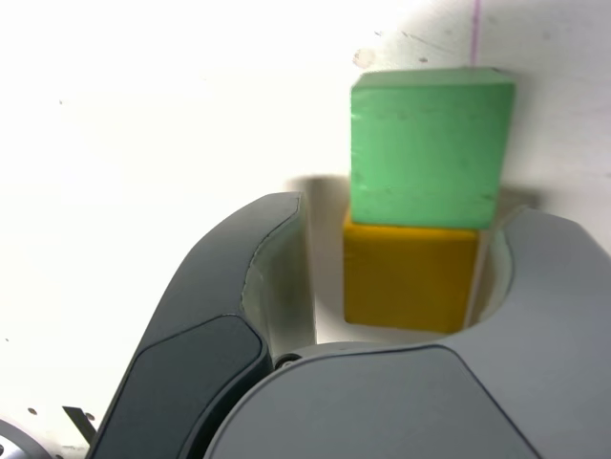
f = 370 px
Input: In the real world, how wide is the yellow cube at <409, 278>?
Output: 39 millimetres
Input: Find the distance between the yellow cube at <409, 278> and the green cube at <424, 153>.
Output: 39 millimetres
